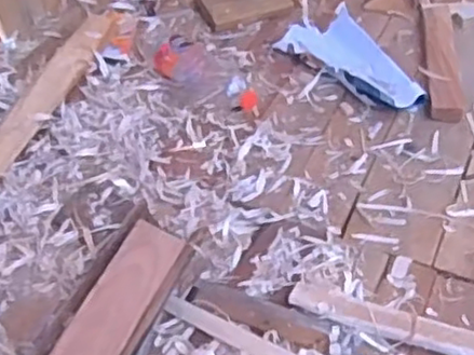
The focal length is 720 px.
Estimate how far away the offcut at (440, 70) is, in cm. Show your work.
Edges: (431, 4), (449, 122)
Physical size ≈ 19.6 cm
Size in the image = √((449 − 431)² + (122 − 4)²) = 119 px
Depth = focal length × physical size ÷ size in the image = 720 × 19.6 ÷ 119 = 118.6 cm
